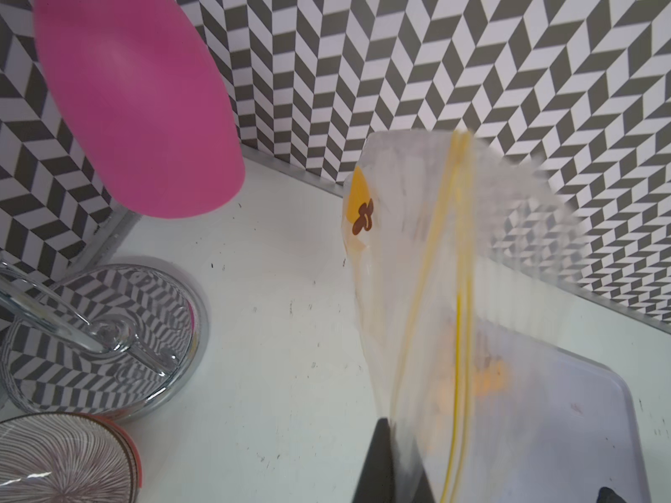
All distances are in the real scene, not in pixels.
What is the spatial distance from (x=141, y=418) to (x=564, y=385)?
0.56 meters

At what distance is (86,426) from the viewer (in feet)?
0.76

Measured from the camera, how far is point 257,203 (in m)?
0.43

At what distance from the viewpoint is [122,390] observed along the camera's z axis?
0.29 meters

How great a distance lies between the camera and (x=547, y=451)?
34.3cm

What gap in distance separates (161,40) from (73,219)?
0.985 feet

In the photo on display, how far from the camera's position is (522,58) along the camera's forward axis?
0.27 m

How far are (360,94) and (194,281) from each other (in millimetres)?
292

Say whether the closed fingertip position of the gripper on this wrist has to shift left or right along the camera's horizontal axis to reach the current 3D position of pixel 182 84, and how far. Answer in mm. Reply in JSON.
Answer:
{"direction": "left", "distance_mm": 92}

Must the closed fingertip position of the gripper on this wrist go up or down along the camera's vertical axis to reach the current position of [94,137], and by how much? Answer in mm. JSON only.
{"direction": "up", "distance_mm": 110}

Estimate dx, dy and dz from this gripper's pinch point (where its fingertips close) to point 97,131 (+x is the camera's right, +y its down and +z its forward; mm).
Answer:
(-133, -112, 76)

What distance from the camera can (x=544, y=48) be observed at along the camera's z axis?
0.25 metres

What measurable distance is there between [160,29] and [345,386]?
32.8cm

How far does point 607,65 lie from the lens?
242 millimetres

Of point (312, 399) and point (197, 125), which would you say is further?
point (312, 399)

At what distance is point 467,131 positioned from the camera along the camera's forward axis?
339 millimetres

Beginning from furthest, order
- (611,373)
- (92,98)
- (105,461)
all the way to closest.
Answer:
(611,373), (105,461), (92,98)

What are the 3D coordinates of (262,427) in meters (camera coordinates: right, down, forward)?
(-0.076, 0.177, 0.306)

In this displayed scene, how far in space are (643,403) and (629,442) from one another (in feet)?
0.29

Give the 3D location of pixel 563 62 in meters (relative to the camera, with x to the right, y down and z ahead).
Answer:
(0.223, -0.175, 0.254)

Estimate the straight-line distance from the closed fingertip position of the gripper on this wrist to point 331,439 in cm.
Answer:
26.3

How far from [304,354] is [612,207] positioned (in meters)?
0.46

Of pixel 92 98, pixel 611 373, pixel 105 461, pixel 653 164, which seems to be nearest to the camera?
pixel 92 98

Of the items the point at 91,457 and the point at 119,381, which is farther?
the point at 119,381

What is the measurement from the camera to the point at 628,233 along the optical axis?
0.37 meters

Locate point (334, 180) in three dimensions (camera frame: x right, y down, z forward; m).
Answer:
(0.003, -0.108, 0.475)

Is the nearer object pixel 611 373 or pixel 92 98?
pixel 92 98
